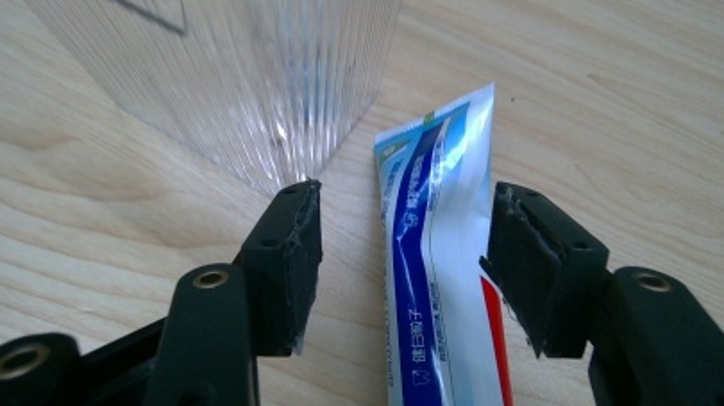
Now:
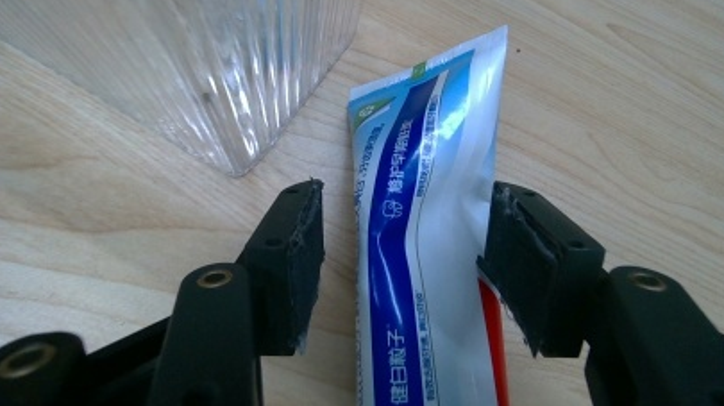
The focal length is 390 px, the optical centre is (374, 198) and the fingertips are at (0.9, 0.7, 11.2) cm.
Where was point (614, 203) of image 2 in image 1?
[600, 221]
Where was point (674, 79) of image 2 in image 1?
[650, 117]
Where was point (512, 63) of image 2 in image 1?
[507, 110]
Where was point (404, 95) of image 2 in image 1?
[418, 137]
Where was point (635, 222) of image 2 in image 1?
[620, 237]
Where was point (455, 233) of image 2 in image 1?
[461, 241]
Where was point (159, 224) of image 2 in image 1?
[230, 240]
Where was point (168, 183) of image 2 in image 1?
[237, 209]
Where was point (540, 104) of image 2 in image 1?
[533, 142]
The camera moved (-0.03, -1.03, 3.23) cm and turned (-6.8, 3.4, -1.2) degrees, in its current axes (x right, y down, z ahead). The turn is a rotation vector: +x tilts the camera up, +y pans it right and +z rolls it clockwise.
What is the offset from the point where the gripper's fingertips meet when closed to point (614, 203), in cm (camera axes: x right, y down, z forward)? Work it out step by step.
Match in image 1: (600, 221)
Lens distortion: small
Without the rotation = (600, 221) rotated by (6.8, -3.4, 1.2) degrees = (570, 179)
Parallax in x = 570 - 614 = -44 px
Pixels from centre = 570 - 374 = 196 px
Depth = (focal length * move right - pixels from centre * move ahead) / parallax = (390 * (-0.03) - 196 * 3.23) / (-44) = (-11.7 - 633.08) / (-44) = -644.78 / (-44) = 14.7 cm
Right of the camera = (x - centre x) * depth / focal length = (614 - 374) * 14.7 / 390 = 9.0 cm
Down from the camera = (y - centre y) * depth / focal length = (203 - 198) * 14.7 / 390 = 0.2 cm
Offset = (right, down, depth) - fingertips = (9.0, 0.2, 14.7) - (0.9, 0.7, 11.2) = (8.1, -0.5, 3.5) cm
Between the fingers? no
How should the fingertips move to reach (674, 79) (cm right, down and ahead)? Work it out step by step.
Match in image 1: (650, 117)
Lens distortion: small
Without the rotation = (650, 117) rotated by (6.8, -3.4, 1.2) degrees = (626, 77)
Parallax in x = 626 - 674 = -48 px
Pixels from centre = 626 - 374 = 252 px
Depth = (focal length * move right - pixels from centre * move ahead) / parallax = (390 * (-0.03) - 252 * 3.23) / (-48) = (-11.7 - 813.96) / (-48) = -825.66 / (-48) = 17.2 cm
Right of the camera ~ 13.4 cm
Down from the camera ~ -5.3 cm
Offset = (right, down, depth) - fingertips = (13.4, -5.3, 17.2) - (0.9, 0.7, 11.2) = (12.5, -6.0, 6.0) cm
Between the fingers? no
